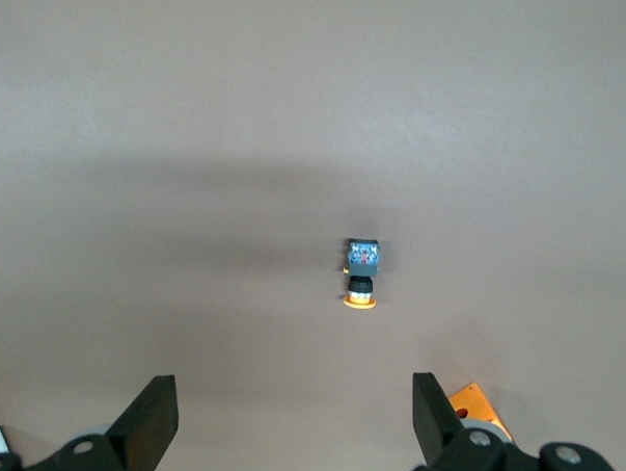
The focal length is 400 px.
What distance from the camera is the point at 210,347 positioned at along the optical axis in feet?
1.718

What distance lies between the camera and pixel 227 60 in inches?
17.62

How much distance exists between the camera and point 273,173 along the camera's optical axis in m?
0.471

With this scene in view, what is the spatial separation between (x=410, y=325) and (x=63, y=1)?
54.7 centimetres

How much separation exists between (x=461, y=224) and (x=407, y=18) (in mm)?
235

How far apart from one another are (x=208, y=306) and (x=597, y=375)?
0.500 metres

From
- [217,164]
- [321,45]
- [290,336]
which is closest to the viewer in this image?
[321,45]

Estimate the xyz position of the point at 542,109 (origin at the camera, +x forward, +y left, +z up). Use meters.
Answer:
(0.435, -0.254, 0.139)

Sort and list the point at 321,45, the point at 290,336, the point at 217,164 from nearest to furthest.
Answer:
the point at 321,45 → the point at 217,164 → the point at 290,336

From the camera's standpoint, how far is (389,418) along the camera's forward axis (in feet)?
1.732

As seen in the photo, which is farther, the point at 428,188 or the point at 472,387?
the point at 472,387

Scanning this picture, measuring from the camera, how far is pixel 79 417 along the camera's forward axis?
1.832 ft

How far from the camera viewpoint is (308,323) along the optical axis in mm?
508

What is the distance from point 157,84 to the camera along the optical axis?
45.8 cm

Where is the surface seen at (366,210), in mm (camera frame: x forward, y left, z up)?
(473, -64, 29)

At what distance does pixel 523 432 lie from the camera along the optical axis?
1.704 feet

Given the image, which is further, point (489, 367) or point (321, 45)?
point (489, 367)

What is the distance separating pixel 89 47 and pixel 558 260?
59.6 cm

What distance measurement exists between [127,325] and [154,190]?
0.600 ft

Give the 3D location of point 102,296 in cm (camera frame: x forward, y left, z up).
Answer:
(51.8, 27.0, -7.9)

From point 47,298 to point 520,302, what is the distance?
0.600 metres

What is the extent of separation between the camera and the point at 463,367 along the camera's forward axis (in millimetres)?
506
